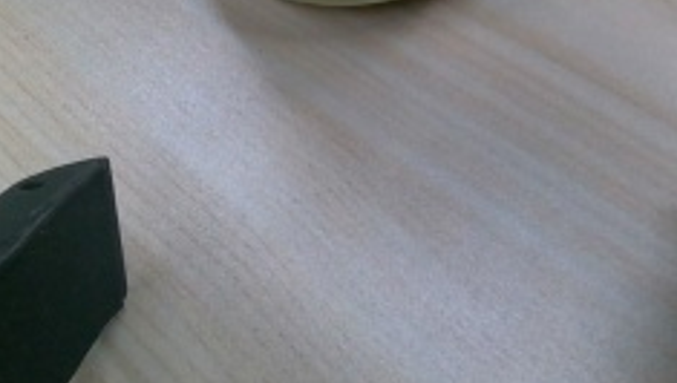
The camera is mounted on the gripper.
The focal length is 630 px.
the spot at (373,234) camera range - 13 cm.
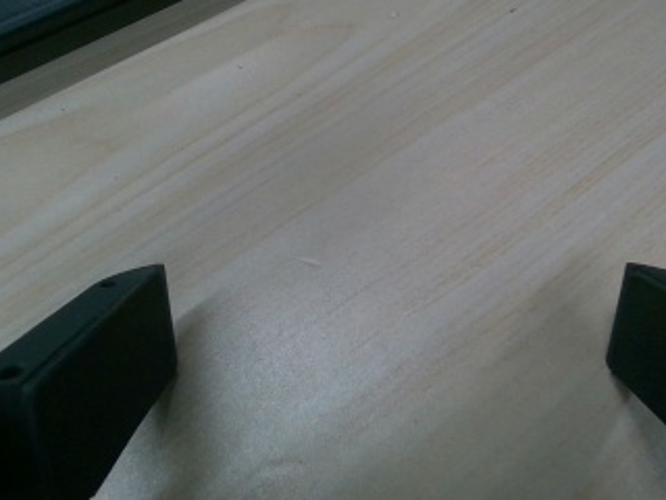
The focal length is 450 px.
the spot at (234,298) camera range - 13 cm.
